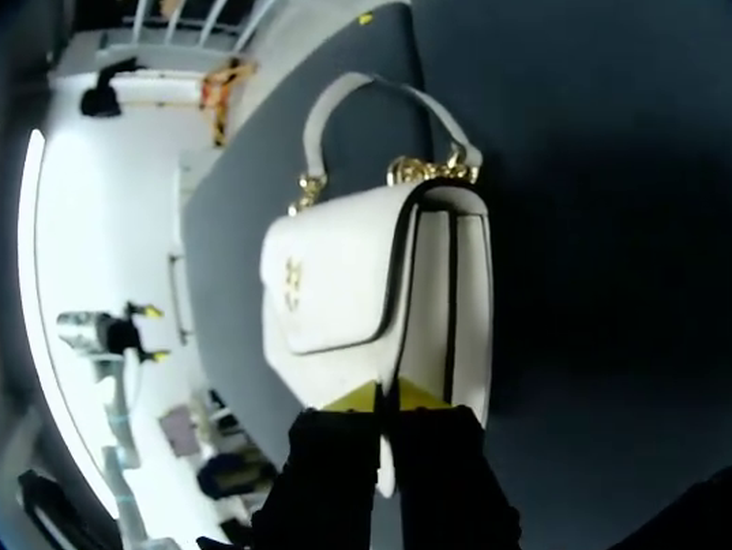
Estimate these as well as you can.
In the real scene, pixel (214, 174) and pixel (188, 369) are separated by 2.625m, point to point.
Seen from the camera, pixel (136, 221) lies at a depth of 2.041m.
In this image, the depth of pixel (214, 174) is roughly 0.574m.
